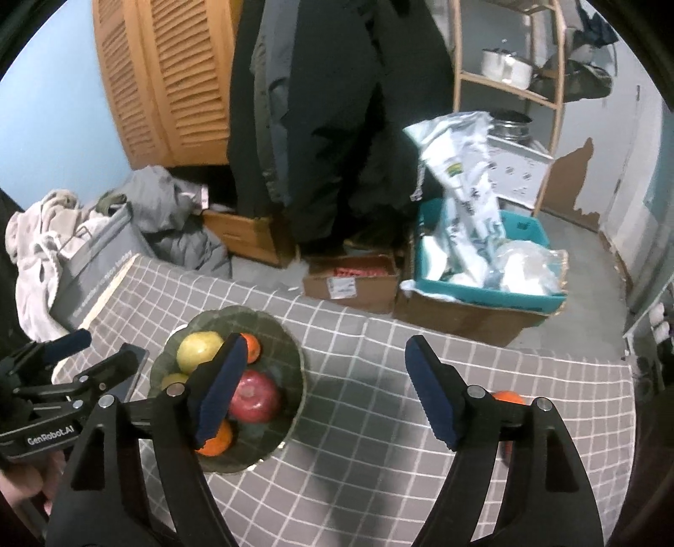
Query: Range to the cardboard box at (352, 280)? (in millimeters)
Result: 721 mm
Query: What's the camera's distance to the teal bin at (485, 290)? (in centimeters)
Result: 41.8 cm
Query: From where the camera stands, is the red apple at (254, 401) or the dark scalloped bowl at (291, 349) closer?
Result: the red apple
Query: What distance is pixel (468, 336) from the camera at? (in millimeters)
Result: 533 mm
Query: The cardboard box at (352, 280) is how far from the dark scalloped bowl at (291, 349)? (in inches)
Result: 16.1 in
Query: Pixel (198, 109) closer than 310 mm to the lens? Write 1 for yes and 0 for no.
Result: 0
